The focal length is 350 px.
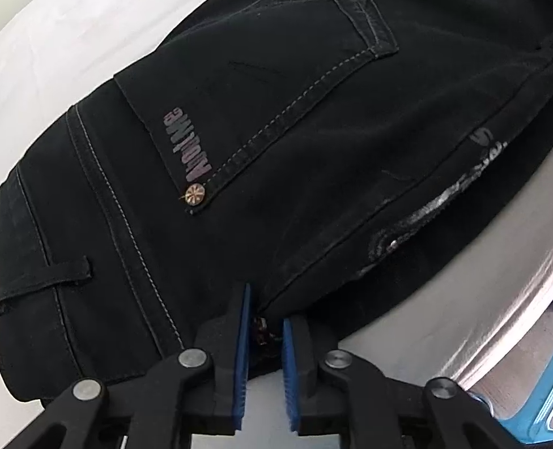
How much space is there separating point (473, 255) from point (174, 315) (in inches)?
5.24

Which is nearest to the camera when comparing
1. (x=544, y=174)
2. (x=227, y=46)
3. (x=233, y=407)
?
(x=233, y=407)

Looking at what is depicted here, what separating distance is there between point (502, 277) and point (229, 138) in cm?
14.3

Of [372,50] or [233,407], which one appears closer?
[233,407]

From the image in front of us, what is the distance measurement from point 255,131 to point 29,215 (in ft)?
0.50

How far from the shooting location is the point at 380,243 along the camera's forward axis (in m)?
0.12

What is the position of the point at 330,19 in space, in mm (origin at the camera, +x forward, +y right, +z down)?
(177, 33, -119)

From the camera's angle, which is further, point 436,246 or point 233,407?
point 436,246

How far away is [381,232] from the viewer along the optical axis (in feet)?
0.40

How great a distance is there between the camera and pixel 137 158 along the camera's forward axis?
18.0 cm

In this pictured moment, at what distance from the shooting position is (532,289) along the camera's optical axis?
12.1 cm

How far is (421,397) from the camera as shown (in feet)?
0.25

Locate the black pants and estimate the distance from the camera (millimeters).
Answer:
(320, 128), 150 millimeters

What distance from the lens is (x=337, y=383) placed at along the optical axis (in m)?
0.08

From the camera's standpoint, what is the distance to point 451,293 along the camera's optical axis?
0.13m

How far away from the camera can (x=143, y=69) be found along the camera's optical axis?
0.19 metres

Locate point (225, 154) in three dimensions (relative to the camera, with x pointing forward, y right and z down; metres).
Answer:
(0.165, -0.025, -0.034)

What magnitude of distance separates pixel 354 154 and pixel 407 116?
0.03 metres
